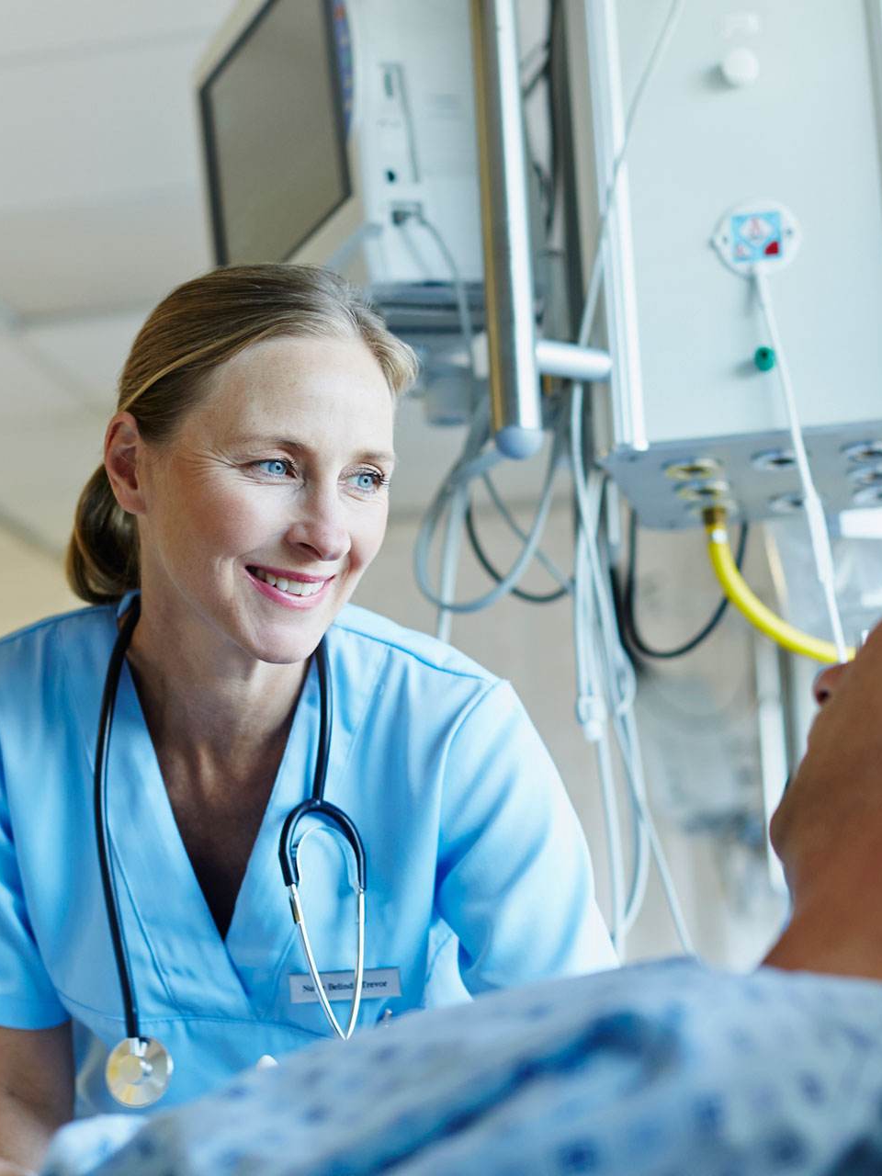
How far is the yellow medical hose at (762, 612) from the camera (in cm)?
153.5
